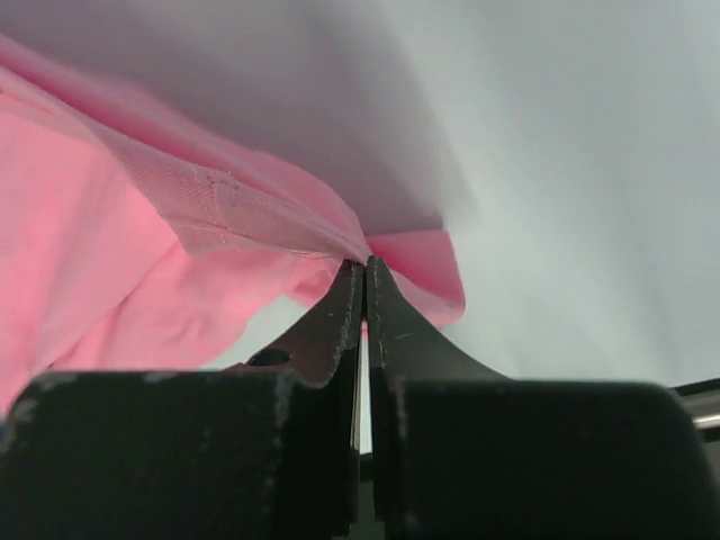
Tell me: the spot at pixel (677, 147) or the spot at pixel (674, 342), which is nearer the camera?
Answer:
The spot at pixel (677, 147).
Distance between the spot at pixel (343, 144) and the spot at pixel (73, 234) please
I need it in inches.
Answer:
Approximately 6.7 inches.
What is the distance between the camera and the spot at pixel (73, 234)? I need it in inches.
Answer:
Approximately 10.3 inches.
Now find how far the spot at pixel (674, 342) is from the spot at pixel (174, 271). I need it in inches.
Answer:
Approximately 12.6 inches.
Can you tell how far the spot at pixel (188, 334) is from the camera? I need it in inches.
Answer:
Approximately 11.2 inches.
Camera distance of the spot at pixel (174, 271)? I need it in inches.
Answer:
Approximately 10.5 inches.
